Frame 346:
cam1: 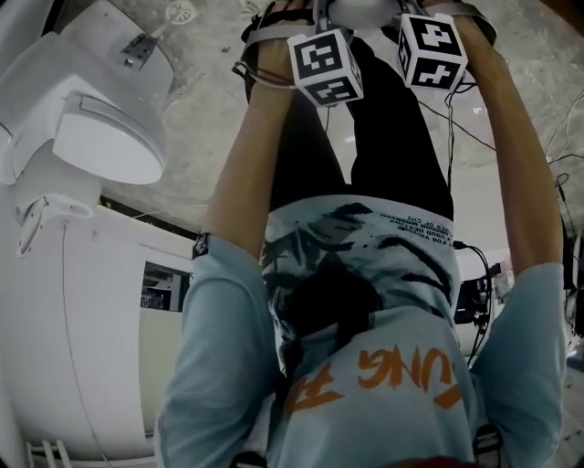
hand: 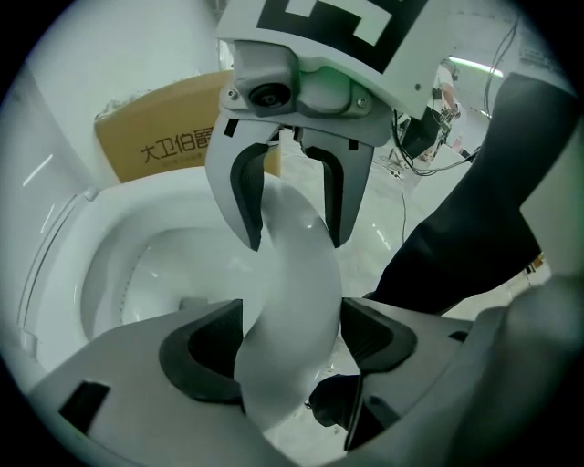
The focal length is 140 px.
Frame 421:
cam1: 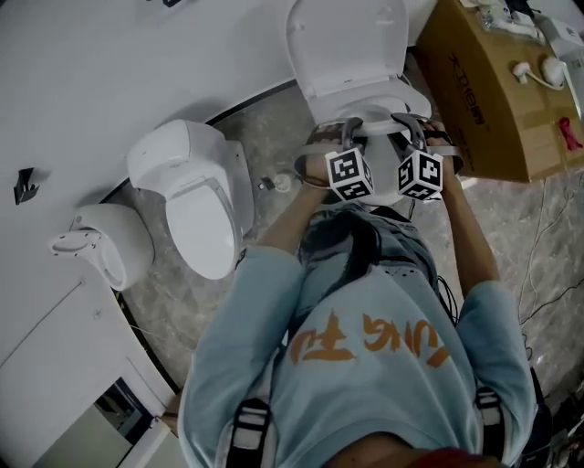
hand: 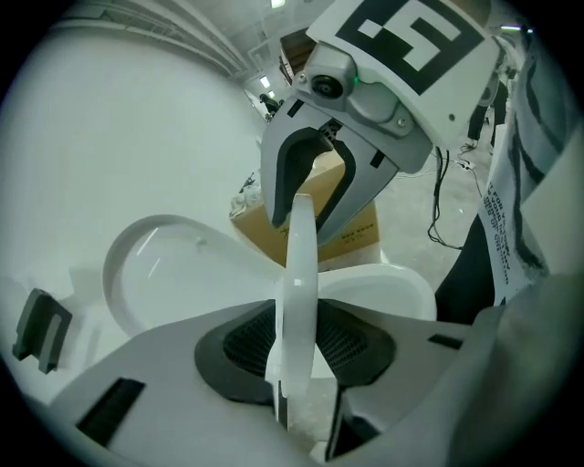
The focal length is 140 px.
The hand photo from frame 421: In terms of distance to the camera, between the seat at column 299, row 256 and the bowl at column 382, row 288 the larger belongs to the bowl.
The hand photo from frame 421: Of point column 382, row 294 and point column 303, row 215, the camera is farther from point column 382, row 294.
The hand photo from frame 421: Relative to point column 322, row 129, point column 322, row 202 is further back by twenty-five inches.
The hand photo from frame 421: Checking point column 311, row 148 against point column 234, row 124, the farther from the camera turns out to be point column 234, row 124.
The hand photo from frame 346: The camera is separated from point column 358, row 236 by twenty-seven inches.
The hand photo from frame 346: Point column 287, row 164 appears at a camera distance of forty-five inches.
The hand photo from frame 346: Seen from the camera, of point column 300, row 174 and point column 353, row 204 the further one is point column 300, row 174.
